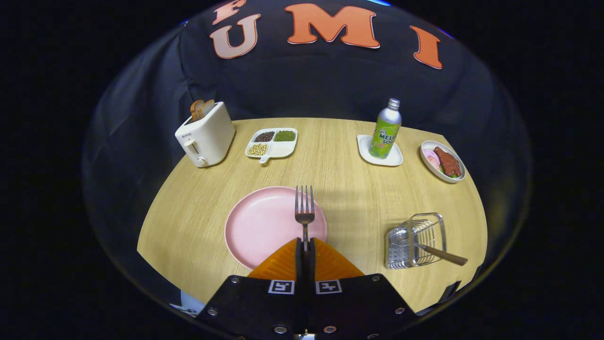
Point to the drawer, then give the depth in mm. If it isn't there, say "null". null
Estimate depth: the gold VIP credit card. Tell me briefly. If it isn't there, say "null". null
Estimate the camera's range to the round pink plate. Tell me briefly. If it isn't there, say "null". Its depth is about 285 millimetres.
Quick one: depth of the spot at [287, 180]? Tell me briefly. It's roughly 372 millimetres from the lens.
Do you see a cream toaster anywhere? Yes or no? yes
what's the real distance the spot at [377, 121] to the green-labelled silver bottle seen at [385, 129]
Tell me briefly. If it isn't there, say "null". They're about 33 millimetres apart.
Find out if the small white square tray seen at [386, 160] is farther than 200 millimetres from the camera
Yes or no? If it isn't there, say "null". yes
